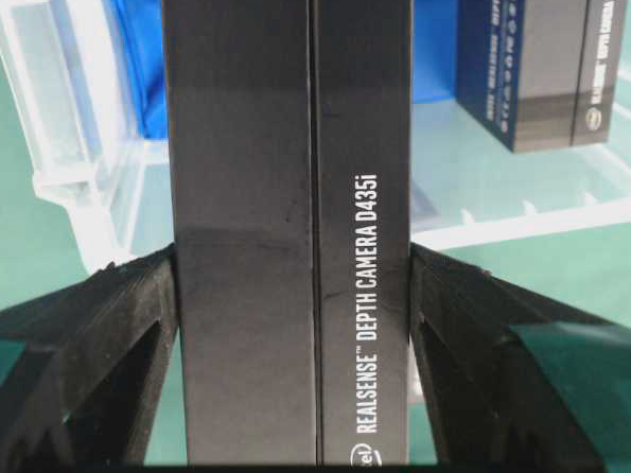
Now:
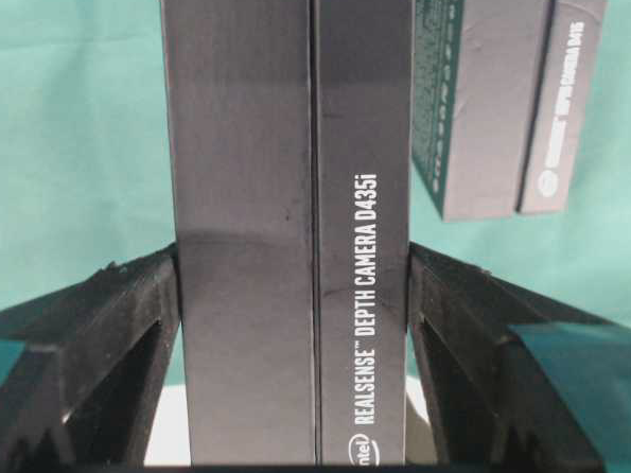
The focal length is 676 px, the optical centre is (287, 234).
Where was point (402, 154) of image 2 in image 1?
moved
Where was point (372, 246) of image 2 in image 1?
moved
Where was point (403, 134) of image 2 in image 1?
moved
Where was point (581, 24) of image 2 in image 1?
hidden
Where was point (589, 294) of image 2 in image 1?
hidden
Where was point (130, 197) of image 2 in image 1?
hidden
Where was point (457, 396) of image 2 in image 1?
on the gripper
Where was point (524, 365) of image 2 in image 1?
on the gripper
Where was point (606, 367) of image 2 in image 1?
on the gripper
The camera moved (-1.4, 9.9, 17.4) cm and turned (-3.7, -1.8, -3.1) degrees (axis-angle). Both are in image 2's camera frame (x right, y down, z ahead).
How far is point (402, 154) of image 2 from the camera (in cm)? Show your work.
Same point in image 1: it moved, so can't triangulate
Depth ≈ 14.3 cm
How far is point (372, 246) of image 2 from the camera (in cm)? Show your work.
Same point in image 1: it moved, so can't triangulate
Depth ≈ 14.8 cm
